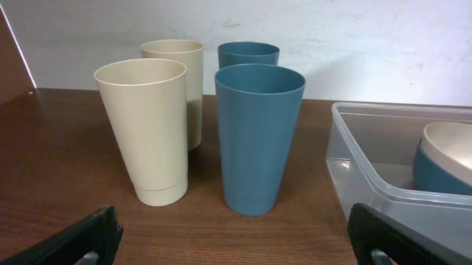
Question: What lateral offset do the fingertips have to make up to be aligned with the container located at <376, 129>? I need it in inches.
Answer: Around 8 in right.

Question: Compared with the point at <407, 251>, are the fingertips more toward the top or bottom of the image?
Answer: The fingertips are nearer the top of the image than the point at <407, 251>.

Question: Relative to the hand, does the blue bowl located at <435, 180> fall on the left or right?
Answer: right

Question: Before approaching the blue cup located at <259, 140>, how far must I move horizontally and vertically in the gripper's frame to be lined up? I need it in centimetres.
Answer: It's 2 cm right and 4 cm down.

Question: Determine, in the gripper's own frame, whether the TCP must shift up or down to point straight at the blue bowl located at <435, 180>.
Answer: Go down.

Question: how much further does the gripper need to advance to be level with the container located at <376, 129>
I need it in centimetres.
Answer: Roughly 26 cm.

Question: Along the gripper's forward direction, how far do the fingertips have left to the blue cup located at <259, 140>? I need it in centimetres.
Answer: Something like 13 cm.

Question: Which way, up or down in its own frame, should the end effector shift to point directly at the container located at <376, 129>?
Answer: It's down.

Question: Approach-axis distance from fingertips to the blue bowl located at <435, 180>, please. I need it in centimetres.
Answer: About 16 cm, forward only.

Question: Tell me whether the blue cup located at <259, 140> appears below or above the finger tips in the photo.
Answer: The blue cup located at <259, 140> appears above the finger tips in the photo.

